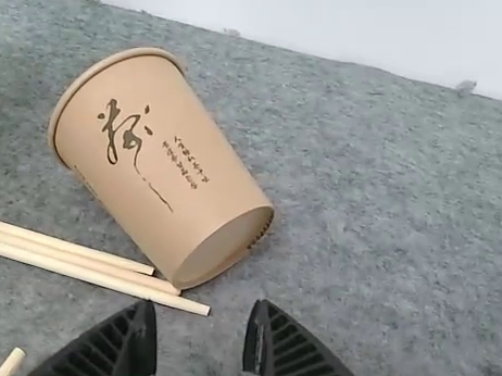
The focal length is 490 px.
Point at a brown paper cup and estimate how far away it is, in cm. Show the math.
Pixel: (132, 127)
Opposite edges: (90, 69), (224, 270)
Apparent size = sqrt((224 - 90)**2 + (270 - 69)**2) = 242 px
Actual size ~ 10.4 cm
Distance from the camera = focal length * actual size / apparent size = 490 * 10.4 / 242 = 21.1 cm
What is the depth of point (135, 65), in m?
0.201
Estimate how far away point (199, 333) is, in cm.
20.7
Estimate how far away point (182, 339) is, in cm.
20.4
